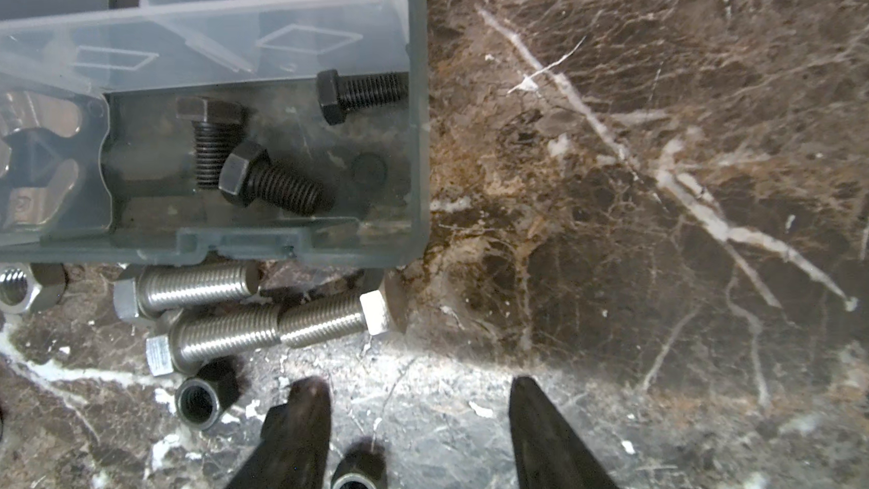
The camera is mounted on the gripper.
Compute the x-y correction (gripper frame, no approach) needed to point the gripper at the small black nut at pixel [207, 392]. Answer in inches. 3.7 in to the left and 2.1 in down
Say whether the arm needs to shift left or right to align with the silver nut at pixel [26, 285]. left
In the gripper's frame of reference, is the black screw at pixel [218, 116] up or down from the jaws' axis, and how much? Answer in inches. 2.1 in up
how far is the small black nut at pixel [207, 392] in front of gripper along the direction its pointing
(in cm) 4.1 cm
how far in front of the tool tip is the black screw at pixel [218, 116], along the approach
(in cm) 7.2 cm
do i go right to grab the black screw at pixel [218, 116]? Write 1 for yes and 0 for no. 0
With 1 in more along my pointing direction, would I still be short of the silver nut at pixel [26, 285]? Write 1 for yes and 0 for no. 1
